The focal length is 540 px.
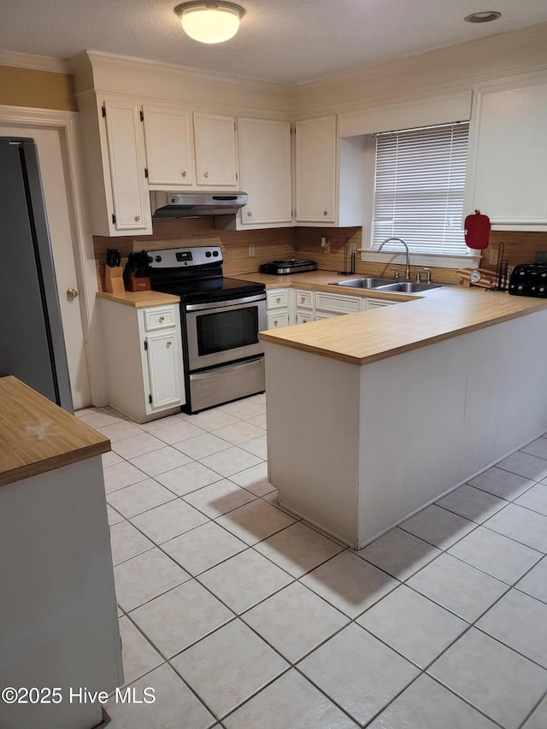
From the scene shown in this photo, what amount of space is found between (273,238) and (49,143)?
2.14 metres

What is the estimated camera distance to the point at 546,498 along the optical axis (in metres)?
2.79

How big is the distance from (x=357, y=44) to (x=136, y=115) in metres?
1.54

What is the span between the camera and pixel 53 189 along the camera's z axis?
3.79m

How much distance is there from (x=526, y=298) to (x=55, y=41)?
3237mm

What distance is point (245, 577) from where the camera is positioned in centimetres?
226

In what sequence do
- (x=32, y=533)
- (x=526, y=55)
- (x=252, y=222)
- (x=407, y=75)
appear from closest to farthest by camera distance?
(x=32, y=533)
(x=526, y=55)
(x=407, y=75)
(x=252, y=222)

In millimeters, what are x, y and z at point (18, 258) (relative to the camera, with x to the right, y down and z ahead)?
(-1041, -432, 2201)

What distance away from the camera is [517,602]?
81.8 inches

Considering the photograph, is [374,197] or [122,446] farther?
[374,197]

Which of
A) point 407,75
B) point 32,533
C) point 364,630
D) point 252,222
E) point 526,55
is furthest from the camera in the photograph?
point 252,222

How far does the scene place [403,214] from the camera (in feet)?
14.8

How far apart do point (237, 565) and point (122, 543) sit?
58cm

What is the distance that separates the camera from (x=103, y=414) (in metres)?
4.17

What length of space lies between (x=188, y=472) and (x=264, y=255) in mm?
2593

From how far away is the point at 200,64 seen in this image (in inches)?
149

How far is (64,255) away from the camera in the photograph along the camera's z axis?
3928 mm

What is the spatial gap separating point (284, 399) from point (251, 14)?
201 centimetres

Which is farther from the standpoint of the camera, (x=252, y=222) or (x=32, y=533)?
(x=252, y=222)

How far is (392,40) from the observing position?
3346mm

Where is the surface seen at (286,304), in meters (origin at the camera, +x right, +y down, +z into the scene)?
(0.11, -0.51, 4.57)

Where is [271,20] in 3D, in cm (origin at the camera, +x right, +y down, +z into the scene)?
(-1, -186, 291)

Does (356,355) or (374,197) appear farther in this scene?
(374,197)
